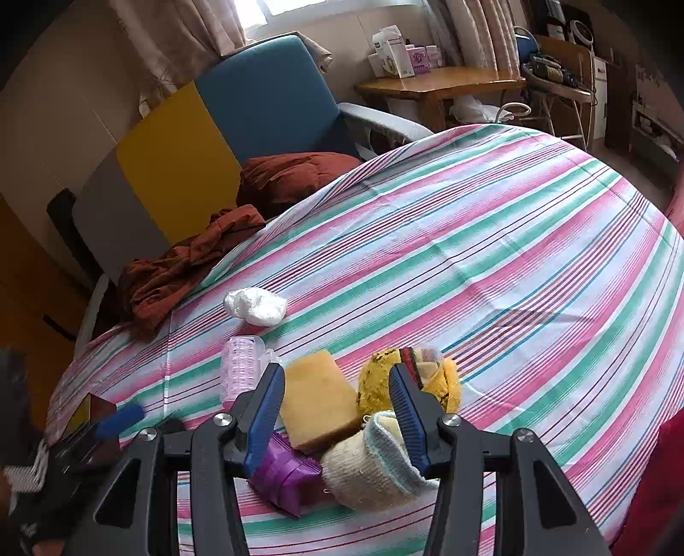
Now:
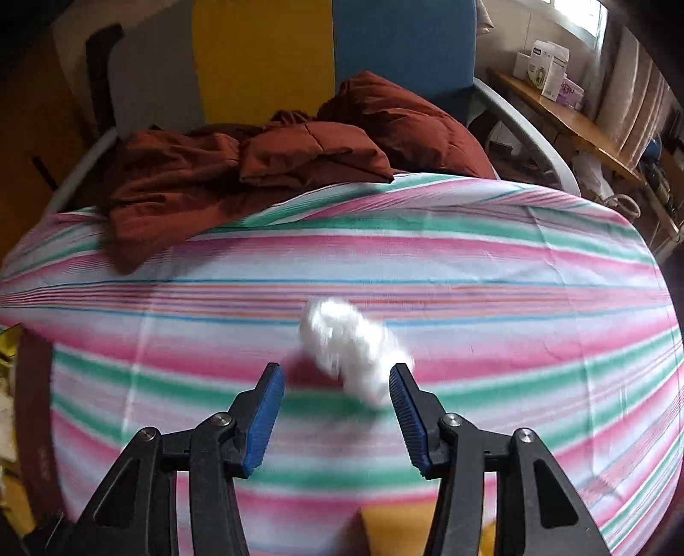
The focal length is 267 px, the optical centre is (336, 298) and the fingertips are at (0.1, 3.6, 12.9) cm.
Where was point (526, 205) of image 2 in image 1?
[360, 181]
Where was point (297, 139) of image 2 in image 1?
[209, 231]
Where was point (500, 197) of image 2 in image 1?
[334, 189]
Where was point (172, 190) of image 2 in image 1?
[161, 285]
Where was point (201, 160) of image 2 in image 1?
[170, 264]
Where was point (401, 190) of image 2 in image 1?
[271, 226]
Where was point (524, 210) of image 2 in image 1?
[360, 185]
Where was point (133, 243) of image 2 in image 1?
[150, 318]
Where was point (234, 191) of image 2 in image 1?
[193, 274]
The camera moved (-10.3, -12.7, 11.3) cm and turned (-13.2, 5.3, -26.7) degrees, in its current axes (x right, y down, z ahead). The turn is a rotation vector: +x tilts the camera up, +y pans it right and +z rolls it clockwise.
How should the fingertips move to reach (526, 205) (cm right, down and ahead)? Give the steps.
Match in image 1: (360, 181)
Lens distortion: too large to triangulate
Estimated depth ~ 21.1 cm
Right of the camera ~ 19.5 cm
Down from the camera ~ -9.6 cm
Offset = (right, down, depth) - fingertips = (19.5, -9.6, 21.1) - (0.1, 3.6, 12.9) = (19.4, -13.2, 8.2) cm
Between the fingers? no
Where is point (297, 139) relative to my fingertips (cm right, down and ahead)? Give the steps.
Match in image 1: (209, 231)
Lens distortion: too large to triangulate
Estimated depth ~ 18.7 cm
Right of the camera ~ -3.1 cm
Down from the camera ~ -12.9 cm
Offset = (right, down, depth) - fingertips = (-3.1, -12.9, 18.7) - (0.1, 3.6, 12.9) = (-3.2, -16.5, 5.8) cm
Between the fingers? no
